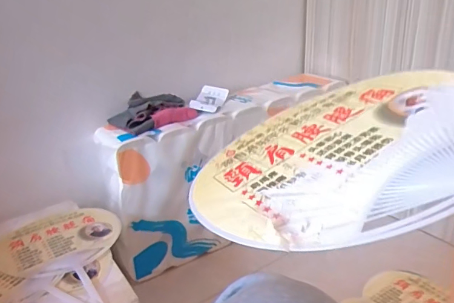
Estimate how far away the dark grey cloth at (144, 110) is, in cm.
91.4
